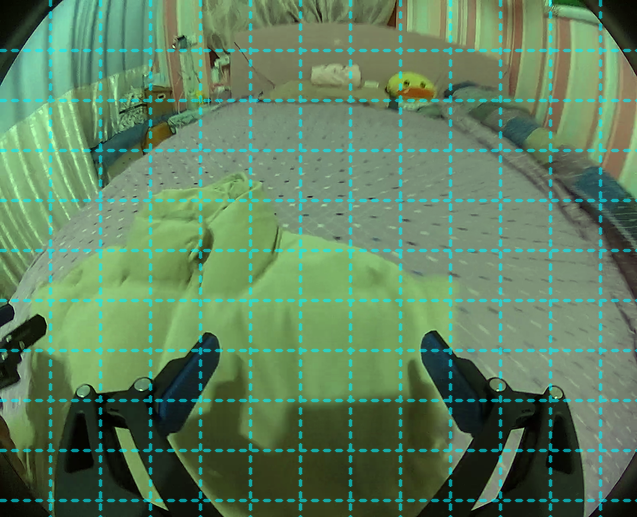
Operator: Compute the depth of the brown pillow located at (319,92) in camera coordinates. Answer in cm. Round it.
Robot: 112cm
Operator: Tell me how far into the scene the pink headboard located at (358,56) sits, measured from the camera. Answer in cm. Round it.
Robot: 111cm
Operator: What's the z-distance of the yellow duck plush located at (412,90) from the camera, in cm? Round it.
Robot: 108cm
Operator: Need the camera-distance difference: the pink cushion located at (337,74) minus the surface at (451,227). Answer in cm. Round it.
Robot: 75cm
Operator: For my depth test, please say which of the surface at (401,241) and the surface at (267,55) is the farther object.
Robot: the surface at (267,55)
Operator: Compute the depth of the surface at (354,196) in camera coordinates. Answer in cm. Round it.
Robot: 41cm
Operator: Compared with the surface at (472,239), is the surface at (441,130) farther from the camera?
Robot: yes
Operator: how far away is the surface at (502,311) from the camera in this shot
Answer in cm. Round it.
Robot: 25cm
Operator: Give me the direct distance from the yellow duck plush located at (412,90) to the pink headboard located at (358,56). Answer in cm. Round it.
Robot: 41cm
